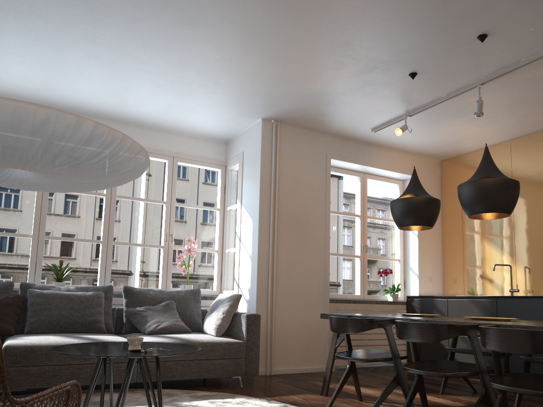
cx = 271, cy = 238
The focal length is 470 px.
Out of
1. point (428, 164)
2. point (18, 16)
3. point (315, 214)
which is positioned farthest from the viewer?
point (428, 164)

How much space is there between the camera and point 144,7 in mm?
3294

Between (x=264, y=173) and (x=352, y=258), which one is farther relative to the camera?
(x=352, y=258)

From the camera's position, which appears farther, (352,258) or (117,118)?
(352,258)

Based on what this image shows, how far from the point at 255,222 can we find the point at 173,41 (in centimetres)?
208

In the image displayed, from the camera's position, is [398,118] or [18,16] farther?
[398,118]

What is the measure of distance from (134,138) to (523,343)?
15.2 feet

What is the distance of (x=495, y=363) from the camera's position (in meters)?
2.55

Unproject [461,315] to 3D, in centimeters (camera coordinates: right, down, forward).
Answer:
(212, 86, 524)

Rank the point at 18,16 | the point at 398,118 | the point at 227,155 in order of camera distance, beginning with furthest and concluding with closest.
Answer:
the point at 227,155
the point at 398,118
the point at 18,16

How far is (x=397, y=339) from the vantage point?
5.91 metres

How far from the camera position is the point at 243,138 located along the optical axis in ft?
18.5

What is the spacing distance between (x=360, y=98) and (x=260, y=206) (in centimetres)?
152

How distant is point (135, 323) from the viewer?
14.4 feet

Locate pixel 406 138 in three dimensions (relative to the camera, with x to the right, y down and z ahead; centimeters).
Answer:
(165, -123, 572)

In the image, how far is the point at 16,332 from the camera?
4.06 metres

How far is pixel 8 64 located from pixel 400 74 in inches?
137

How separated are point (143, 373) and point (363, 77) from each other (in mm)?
3128

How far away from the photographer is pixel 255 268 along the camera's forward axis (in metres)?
5.04

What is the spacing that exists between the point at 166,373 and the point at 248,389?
0.74 meters

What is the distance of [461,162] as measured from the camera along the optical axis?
6285 millimetres

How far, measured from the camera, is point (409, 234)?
6353 mm

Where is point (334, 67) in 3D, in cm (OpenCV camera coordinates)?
(54, -148, 405)
